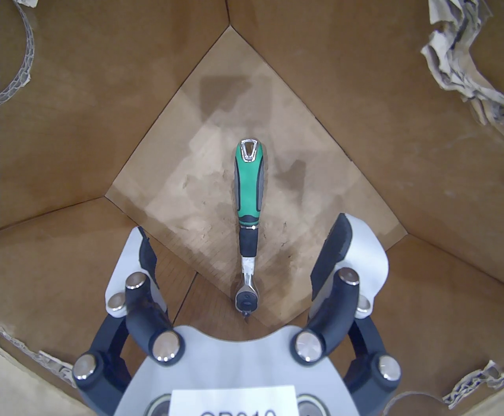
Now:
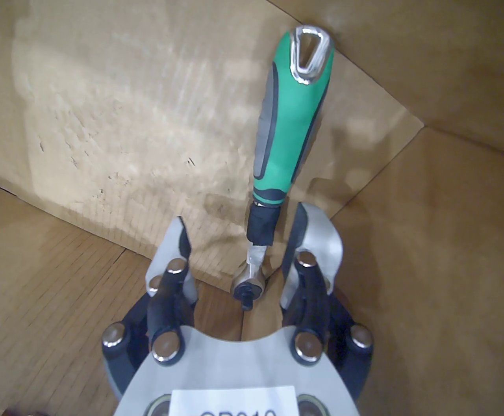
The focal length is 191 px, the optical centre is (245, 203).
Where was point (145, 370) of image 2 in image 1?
on the gripper
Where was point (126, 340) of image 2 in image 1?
on the gripper
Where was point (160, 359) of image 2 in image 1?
on the gripper
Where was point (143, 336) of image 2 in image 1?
on the gripper
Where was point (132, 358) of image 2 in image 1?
on the gripper
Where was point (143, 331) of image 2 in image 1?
on the gripper
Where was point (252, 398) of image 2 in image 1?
on the gripper
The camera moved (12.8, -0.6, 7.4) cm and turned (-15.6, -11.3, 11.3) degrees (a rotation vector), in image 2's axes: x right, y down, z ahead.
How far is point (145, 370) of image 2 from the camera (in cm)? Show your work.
In image 1: it moves with the camera, so can't triangulate
Estimated depth ≈ 5.3 cm
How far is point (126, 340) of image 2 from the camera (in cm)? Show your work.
In image 1: it moves with the camera, so can't triangulate
Estimated depth ≈ 6.5 cm
